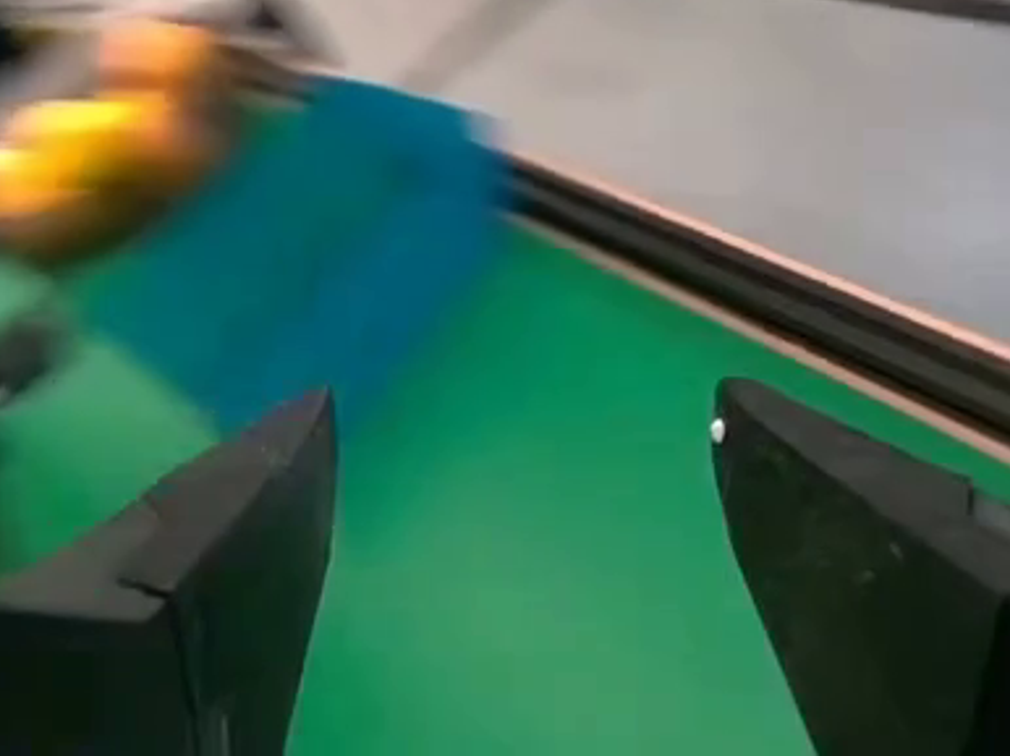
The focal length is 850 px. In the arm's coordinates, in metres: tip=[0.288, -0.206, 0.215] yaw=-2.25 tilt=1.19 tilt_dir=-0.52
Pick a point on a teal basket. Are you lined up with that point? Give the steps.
Teal basket: pixel (281, 294)
Where the gripper would land if it went straight down: below the picture
Gap right in the picture ≈ -0.171 m
Gap up in the picture ≈ 0.263 m
Picture right, in the arm's axes = (cos(yaw), sin(yaw)) = (cos(-2.25), sin(-2.25)) = (-0.628, -0.778)
Picture up, in the arm's axes = (-sin(yaw), cos(yaw)) = (0.778, -0.628)
Move = gap right * picture right + gap up * picture up = -0.171 * (-0.628, -0.778) + 0.263 * (0.778, -0.628) = (0.312, -0.032) m
Target = tip + move = (0.288, -0.206) + (0.312, -0.032) = (0.600, -0.238) m
Distance to move = sqrt(0.312^2 + (-0.032)^2) = 0.314 m
Lined up (within 0.02 m)? 0.314 >= 0.02, so no
